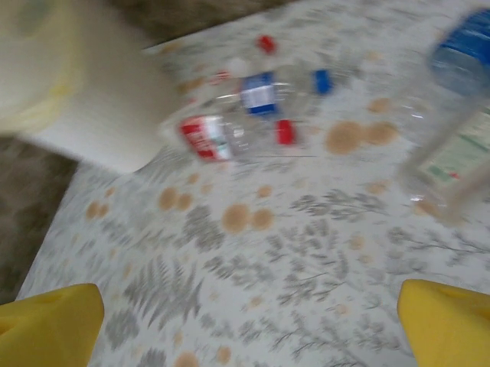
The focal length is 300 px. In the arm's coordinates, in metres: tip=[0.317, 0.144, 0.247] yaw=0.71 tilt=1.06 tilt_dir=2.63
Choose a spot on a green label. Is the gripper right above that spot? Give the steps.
Green label: at (465, 152)
Spot straight below the gripper: (385, 330)
Error right in the picture ≈ 0.098 m
Error up in the picture ≈ 0.119 m
Picture right, in the arm's axes = (cos(yaw), sin(yaw)) = (cos(0.71), sin(0.71)) = (0.758, 0.652)
Picture up, in the arm's axes = (-sin(yaw), cos(yaw)) = (-0.652, 0.758)
Move = error right × picture right + error up × picture up = 0.098 × (0.758, 0.652) + 0.119 × (-0.652, 0.758) = (-0.003, 0.154) m
New position = tip + move = (0.317, 0.144) + (-0.003, 0.154) = (0.314, 0.298) m
Distance to move = √((-0.003)² + 0.154²) = 0.154 m
Lined up (within 0.02 m)? 0.154 ≥ 0.02, so no
